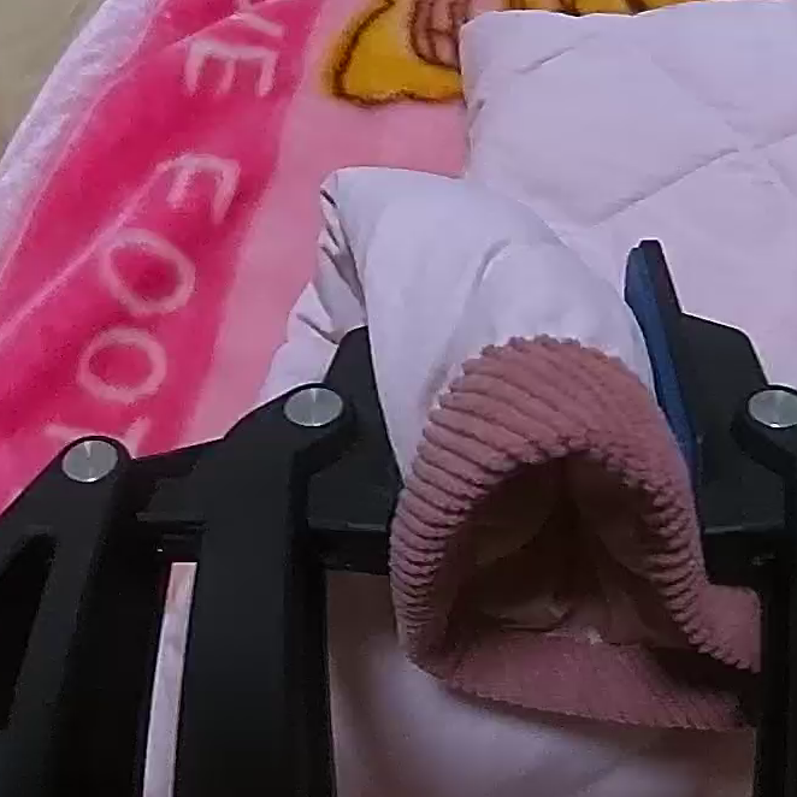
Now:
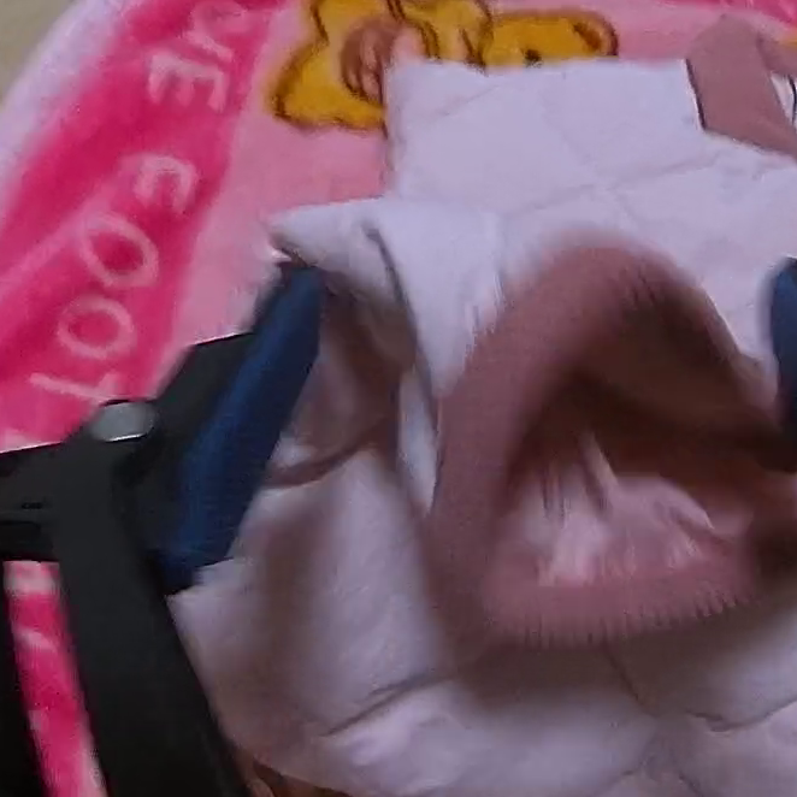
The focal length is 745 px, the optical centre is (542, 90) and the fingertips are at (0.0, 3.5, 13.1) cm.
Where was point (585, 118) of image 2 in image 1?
[711, 66]
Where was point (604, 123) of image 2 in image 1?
[735, 71]
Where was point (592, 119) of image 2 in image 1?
[720, 67]
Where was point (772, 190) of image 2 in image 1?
out of view
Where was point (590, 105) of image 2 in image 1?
[713, 51]
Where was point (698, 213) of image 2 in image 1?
out of view
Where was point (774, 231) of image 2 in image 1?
out of view
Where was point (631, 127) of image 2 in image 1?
[767, 73]
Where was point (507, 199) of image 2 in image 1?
[623, 173]
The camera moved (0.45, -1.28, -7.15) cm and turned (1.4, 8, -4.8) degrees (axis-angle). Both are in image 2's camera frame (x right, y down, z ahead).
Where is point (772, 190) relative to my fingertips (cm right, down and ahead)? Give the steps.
Same point in image 1: out of view, so can't triangulate
Depth by eye ≈ 32.3 cm
Right of the camera ≈ 10.4 cm
Down from the camera ≈ 4.5 cm
From the fingertips = (right, down, depth) − fingertips = (10.4, 4.5, 32.3) − (0.0, 3.5, 13.1) = (10.4, 1.0, 19.2) cm
If I closed now, would that point be between the fingertips? no
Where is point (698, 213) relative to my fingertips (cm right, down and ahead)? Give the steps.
Same point in image 1: out of view, so can't triangulate
Depth by eye ≈ 30.5 cm
Right of the camera ≈ 6.6 cm
Down from the camera ≈ 5.2 cm
From the fingertips = (right, down, depth) − fingertips = (6.6, 5.2, 30.5) − (0.0, 3.5, 13.1) = (6.6, 1.7, 17.4) cm
If I closed now, would that point be between the fingertips? no
